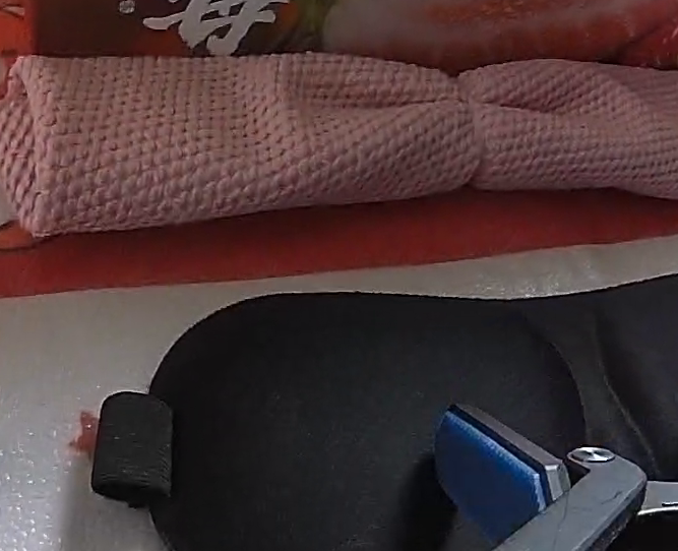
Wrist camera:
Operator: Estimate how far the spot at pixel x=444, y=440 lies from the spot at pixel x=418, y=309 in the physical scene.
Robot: Close to 5.2 centimeters.
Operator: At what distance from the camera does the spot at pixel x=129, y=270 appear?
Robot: The spot at pixel x=129, y=270 sits about 19.3 centimeters away.
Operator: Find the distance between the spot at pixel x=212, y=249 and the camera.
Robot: That's 20.4 centimeters.
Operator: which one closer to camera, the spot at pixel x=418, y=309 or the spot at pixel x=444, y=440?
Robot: The spot at pixel x=444, y=440 is closer to the camera.
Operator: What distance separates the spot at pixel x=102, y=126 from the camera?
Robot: Roughly 18.5 centimeters.
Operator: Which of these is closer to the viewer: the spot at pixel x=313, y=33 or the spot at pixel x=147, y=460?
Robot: Going with the spot at pixel x=147, y=460.
